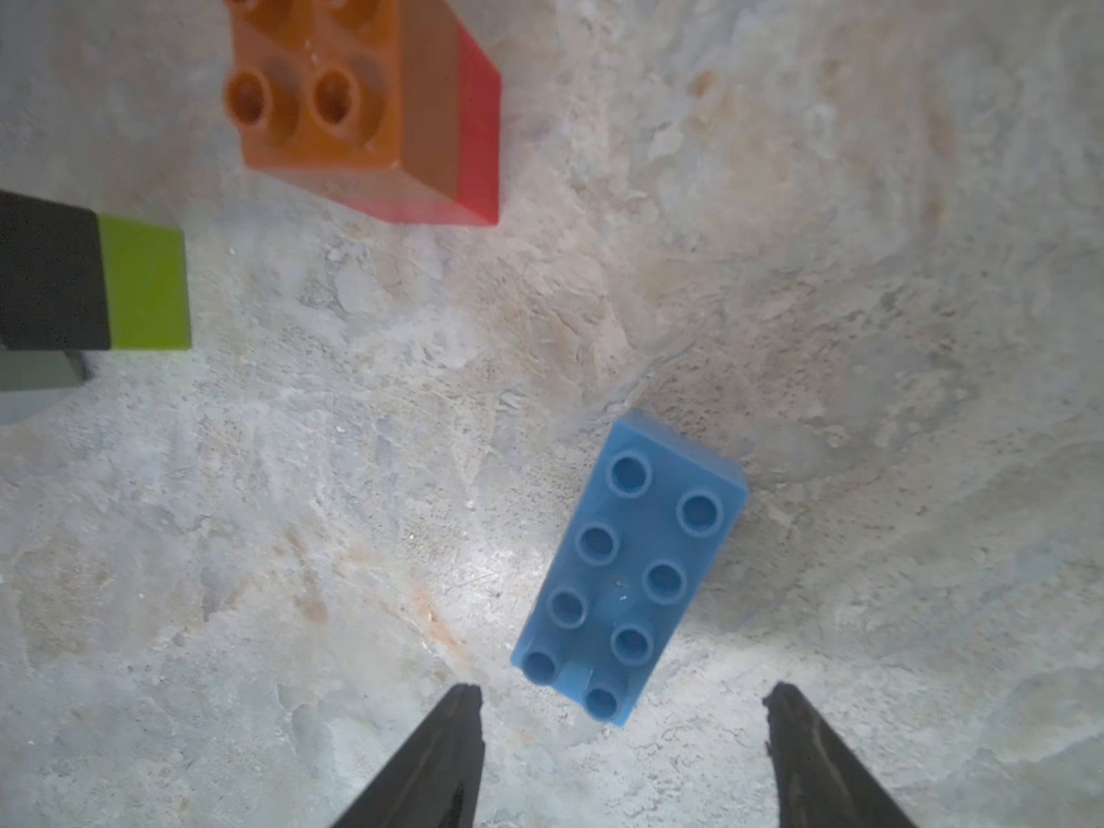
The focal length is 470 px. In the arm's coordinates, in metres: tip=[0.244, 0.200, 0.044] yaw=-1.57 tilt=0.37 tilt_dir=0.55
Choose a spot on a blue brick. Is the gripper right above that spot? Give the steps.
Blue brick: pixel (665, 493)
Going straight down, the gripper lands at: (632, 668)
Gap right in the picture ≈ 0.006 m
Gap up in the picture ≈ 0.038 m
Picture right, in the arm's axes = (cos(yaw), sin(yaw)) = (cos(-1.57), sin(-1.57)) = (0.001, -1.000)
Picture up, in the arm's axes = (-sin(yaw), cos(yaw)) = (1.000, 0.001)
Move = gap right * picture right + gap up * picture up = 0.006 * (0.001, -1.000) + 0.038 * (1.000, 0.001) = (0.038, -0.006) m
Target = tip + move = (0.244, 0.200) + (0.038, -0.006) = (0.282, 0.194) m
Distance to move = sqrt(0.038^2 + (-0.006)^2) = 0.038 m
Lined up (within 0.02 m)? 0.038 >= 0.02, so no
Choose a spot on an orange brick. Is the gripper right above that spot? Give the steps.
Orange brick: pixel (361, 93)
Going straight down, the gripper lands at: (632, 668)
Gap right in the picture ≈ -0.041 m
Gap up in the picture ≈ 0.103 m
Picture right, in the arm's axes = (cos(yaw), sin(yaw)) = (cos(-1.57), sin(-1.57)) = (0.001, -1.000)
Picture up, in the arm's axes = (-sin(yaw), cos(yaw)) = (1.000, 0.001)
Move = gap right * picture right + gap up * picture up = -0.041 * (0.001, -1.000) + 0.103 * (1.000, 0.001) = (0.103, 0.041) m
Target = tip + move = (0.244, 0.200) + (0.103, 0.041) = (0.347, 0.241) m
Distance to move = sqrt(0.103^2 + 0.041^2) = 0.111 m
Lined up (within 0.02 m)? 0.111 >= 0.02, so no
